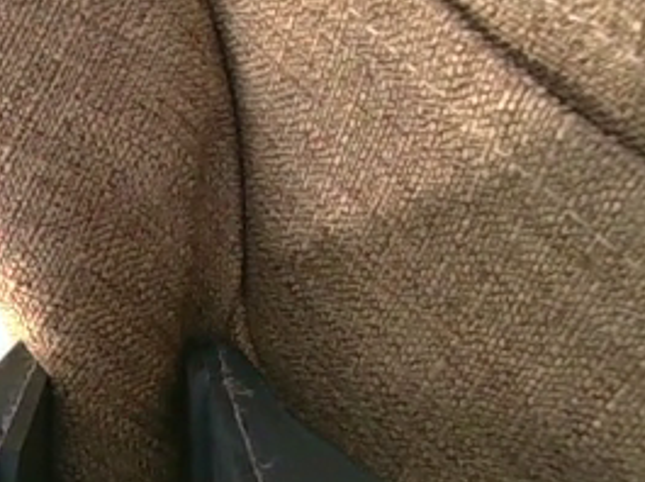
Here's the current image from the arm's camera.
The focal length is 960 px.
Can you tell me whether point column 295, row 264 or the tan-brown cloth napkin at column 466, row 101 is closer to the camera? The tan-brown cloth napkin at column 466, row 101.
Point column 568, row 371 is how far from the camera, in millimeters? 107 millimeters.
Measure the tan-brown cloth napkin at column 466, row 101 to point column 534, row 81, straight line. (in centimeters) 0.8 centimeters.
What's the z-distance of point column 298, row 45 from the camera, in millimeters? 119 millimeters.
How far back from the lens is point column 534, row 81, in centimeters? 9.8 centimeters.
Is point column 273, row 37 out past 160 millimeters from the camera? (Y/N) N.
